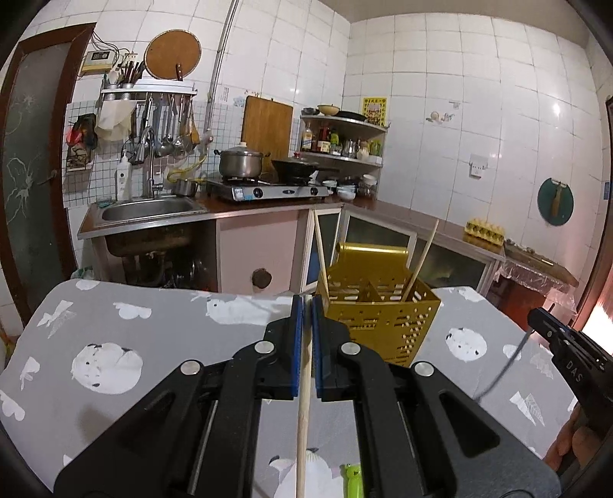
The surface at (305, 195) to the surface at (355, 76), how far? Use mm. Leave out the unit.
1523
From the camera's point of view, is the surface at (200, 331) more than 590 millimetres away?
No
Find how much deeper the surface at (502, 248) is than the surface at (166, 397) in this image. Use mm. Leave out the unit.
1045
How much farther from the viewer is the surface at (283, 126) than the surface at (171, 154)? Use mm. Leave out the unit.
546
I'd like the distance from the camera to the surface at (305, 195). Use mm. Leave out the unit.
1419
